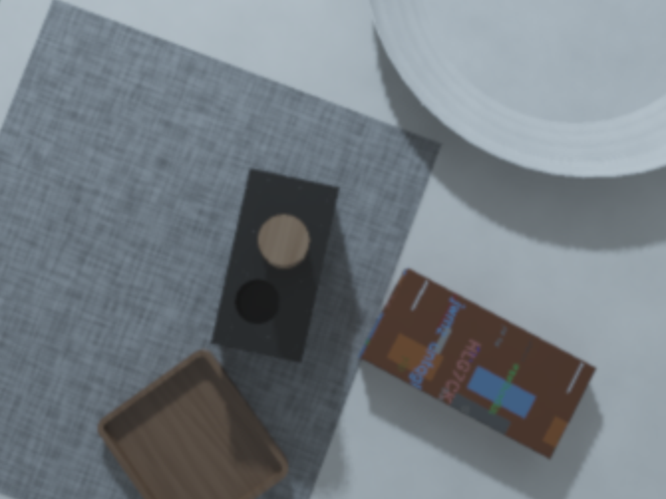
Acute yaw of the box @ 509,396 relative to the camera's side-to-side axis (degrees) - 28°
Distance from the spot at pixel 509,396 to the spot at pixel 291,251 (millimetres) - 165mm
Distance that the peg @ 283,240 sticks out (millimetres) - 34mm
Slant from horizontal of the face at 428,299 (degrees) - 0°
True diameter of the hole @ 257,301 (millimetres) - 25mm
